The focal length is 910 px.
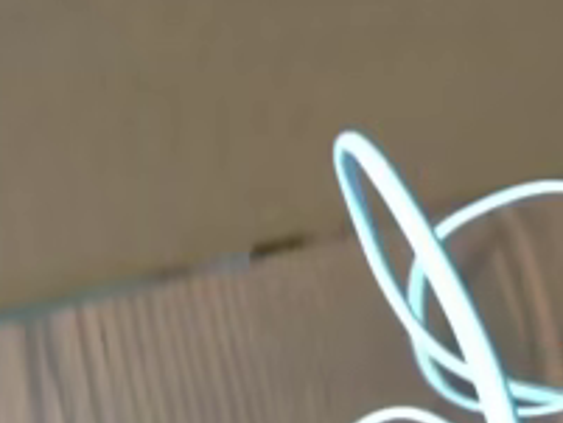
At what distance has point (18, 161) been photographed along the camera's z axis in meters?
0.320

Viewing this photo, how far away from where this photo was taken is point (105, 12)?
267 mm

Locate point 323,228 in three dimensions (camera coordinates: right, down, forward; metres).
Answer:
(0.019, 0.007, 0.400)

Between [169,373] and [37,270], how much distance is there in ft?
0.209

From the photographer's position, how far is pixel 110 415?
38.2cm

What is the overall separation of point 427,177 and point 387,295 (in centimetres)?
5.3

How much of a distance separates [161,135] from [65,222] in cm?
6.0

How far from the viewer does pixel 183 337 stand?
0.392 meters

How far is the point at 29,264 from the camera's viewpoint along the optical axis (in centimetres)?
38.1

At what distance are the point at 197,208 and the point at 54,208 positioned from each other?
4.9cm

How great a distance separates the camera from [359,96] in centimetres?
32.0

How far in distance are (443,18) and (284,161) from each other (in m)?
0.088

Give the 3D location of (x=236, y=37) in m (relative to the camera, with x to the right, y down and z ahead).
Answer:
(-0.012, -0.051, 0.282)

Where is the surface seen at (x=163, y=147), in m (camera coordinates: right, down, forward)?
(-0.037, -0.022, 0.326)

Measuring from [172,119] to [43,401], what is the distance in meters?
0.139

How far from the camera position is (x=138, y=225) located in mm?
369

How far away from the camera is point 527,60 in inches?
12.48

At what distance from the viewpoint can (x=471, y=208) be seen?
0.398 metres
